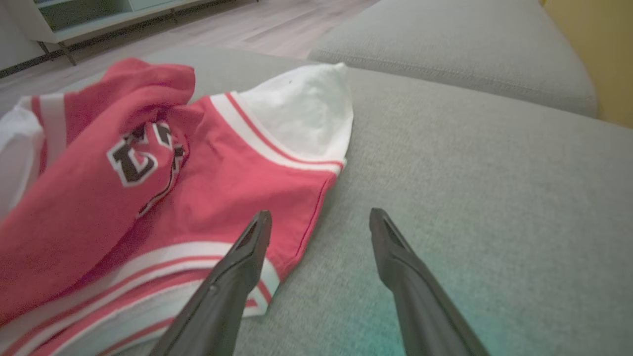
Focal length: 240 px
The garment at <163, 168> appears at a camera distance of 0.14 meters.
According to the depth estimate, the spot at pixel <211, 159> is 0.16 meters from the camera.
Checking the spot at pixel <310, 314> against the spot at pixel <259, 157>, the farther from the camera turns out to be the spot at pixel <259, 157>.
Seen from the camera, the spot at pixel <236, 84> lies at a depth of 0.29 meters.
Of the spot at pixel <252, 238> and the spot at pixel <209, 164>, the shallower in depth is the spot at pixel <252, 238>.
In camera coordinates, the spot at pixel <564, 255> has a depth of 0.12 meters.
